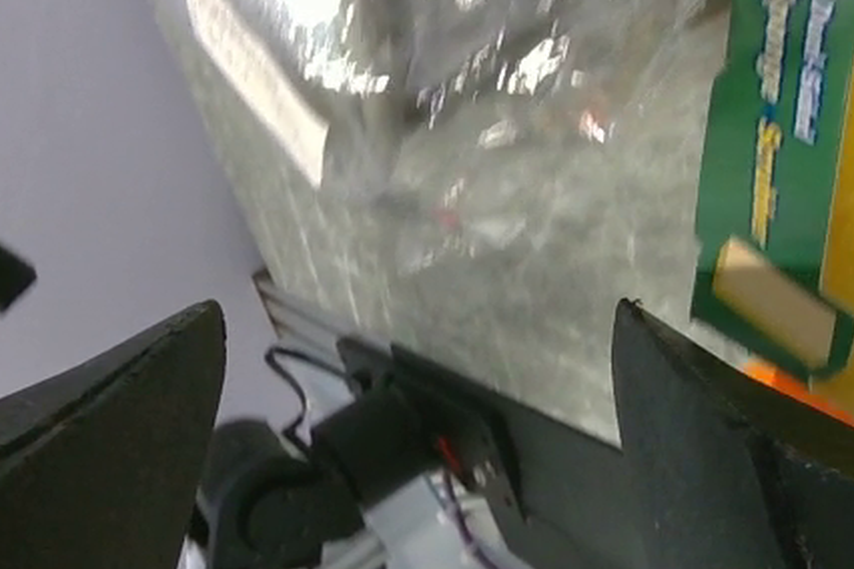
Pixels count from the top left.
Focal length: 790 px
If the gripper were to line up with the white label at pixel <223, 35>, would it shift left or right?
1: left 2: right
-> 1
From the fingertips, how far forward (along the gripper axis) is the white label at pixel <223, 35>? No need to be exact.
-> 3cm
